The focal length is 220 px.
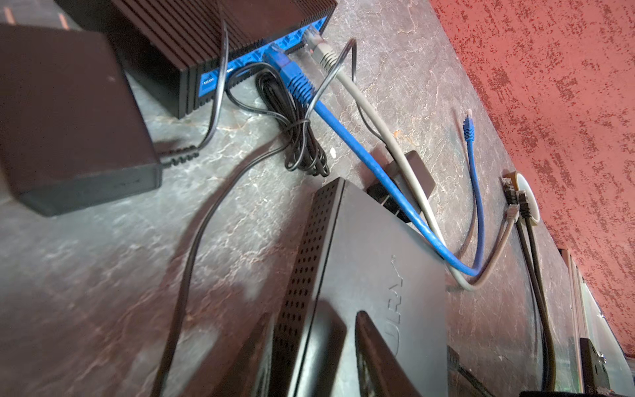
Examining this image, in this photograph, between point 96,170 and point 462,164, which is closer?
point 96,170

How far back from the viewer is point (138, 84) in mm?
104

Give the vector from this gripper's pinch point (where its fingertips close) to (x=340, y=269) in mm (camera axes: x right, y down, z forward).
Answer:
(13, -19, 13)

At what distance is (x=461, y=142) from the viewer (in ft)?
1.053

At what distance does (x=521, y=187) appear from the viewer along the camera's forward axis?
1.282ft

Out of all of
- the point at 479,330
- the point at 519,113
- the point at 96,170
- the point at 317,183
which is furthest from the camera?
the point at 519,113

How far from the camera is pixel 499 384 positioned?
0.202 meters

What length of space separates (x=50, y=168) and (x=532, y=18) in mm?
653

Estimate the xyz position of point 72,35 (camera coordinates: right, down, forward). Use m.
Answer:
(-0.081, -0.051, 0.075)

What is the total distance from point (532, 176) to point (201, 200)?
668 mm

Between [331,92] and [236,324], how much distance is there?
0.540 feet

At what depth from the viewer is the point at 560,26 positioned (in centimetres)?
38.9

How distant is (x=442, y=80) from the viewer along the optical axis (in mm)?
350

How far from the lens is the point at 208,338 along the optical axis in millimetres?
91

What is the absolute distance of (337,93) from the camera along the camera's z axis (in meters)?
0.188

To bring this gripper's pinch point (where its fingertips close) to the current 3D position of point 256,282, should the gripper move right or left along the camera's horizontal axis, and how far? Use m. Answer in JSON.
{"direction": "left", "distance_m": 0.028}

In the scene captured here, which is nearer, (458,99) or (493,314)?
(493,314)

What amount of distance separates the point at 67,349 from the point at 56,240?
33 mm

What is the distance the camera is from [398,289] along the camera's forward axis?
12.7 cm

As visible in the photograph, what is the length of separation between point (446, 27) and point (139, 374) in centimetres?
67.4

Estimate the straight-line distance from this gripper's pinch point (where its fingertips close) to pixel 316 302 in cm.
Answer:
0.9

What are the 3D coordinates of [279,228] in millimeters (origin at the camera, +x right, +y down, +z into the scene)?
(-20, 16, 123)

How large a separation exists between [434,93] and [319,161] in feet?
0.895

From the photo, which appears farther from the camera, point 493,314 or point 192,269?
point 493,314

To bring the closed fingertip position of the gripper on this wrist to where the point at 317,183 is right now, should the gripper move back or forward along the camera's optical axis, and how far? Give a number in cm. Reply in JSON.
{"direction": "forward", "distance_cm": 5.3}

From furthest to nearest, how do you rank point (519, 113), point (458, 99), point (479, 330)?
1. point (519, 113)
2. point (458, 99)
3. point (479, 330)

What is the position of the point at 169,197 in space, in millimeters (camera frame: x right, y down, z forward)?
(-64, 0, 98)
